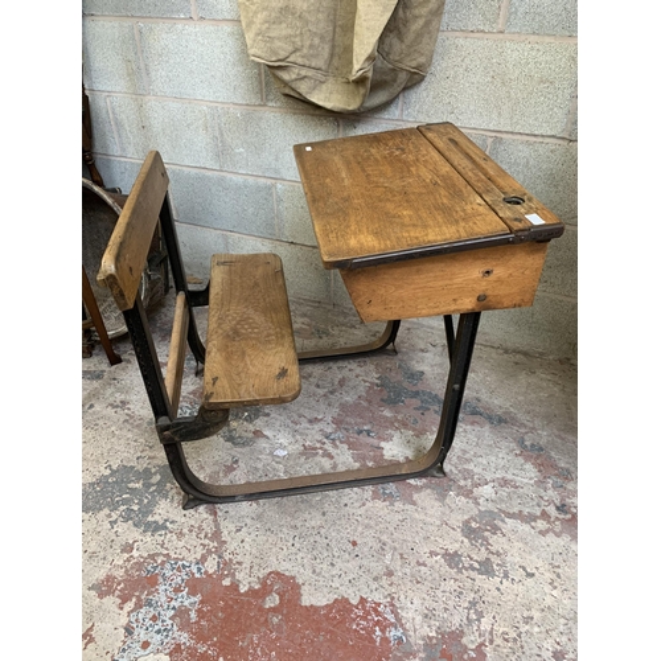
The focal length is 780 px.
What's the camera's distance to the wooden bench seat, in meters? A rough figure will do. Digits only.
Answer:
1.9
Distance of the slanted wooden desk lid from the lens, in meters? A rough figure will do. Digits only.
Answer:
1.7
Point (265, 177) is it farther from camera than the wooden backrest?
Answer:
Yes
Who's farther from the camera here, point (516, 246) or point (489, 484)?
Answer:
point (489, 484)
